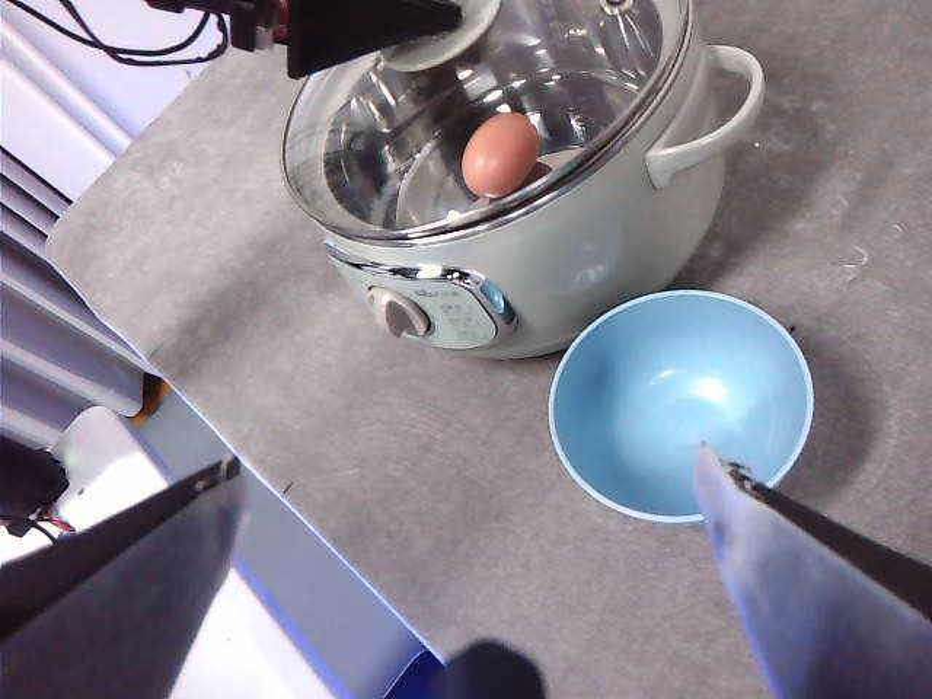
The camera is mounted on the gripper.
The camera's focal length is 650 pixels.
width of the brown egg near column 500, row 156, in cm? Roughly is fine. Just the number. 4
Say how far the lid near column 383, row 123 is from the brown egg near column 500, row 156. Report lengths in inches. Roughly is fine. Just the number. 4
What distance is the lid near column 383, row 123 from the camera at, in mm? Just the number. 455
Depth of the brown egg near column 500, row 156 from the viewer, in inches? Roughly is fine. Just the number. 16
